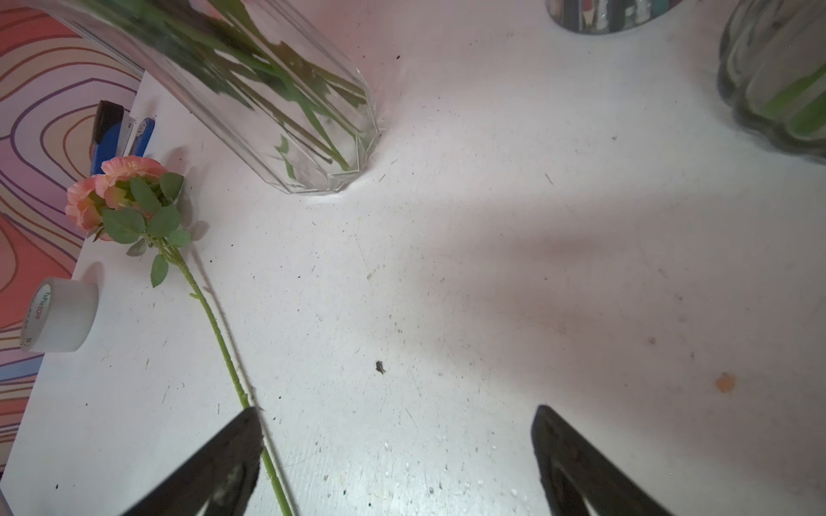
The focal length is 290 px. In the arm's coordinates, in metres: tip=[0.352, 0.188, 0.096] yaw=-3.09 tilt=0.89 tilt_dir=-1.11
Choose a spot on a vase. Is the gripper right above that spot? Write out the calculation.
Vase: at (242, 59)
Spot straight below the gripper: (464, 397)
Gap right in the picture ≈ -0.097 m
Gap up in the picture ≈ 0.178 m
Picture right, in the arm's axes = (cos(yaw), sin(yaw)) = (cos(-3.09), sin(-3.09)) = (-0.999, -0.052)
Picture up, in the arm's axes = (-sin(yaw), cos(yaw)) = (0.052, -0.999)
Move = gap right × picture right + gap up × picture up = -0.097 × (-0.999, -0.052) + 0.178 × (0.052, -0.999) = (0.106, -0.173) m
Target = tip + move = (0.352, 0.188) + (0.106, -0.173) = (0.458, 0.015) m
Length of the move = √(0.106² + (-0.173)²) = 0.203 m
Lined up (within 0.02 m)? 0.203 ≥ 0.02, so no
